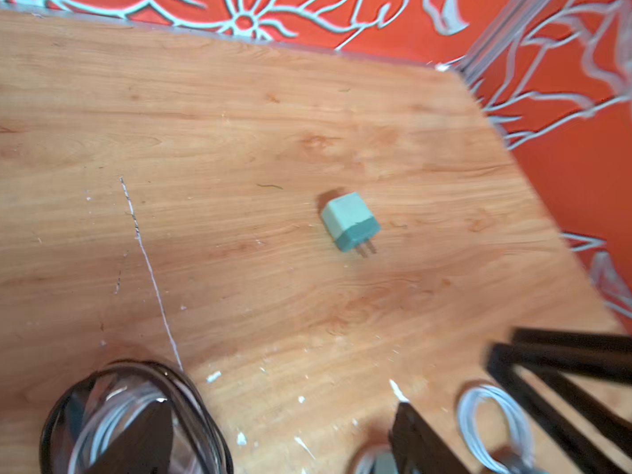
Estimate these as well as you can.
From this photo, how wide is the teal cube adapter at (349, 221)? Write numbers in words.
Four centimetres
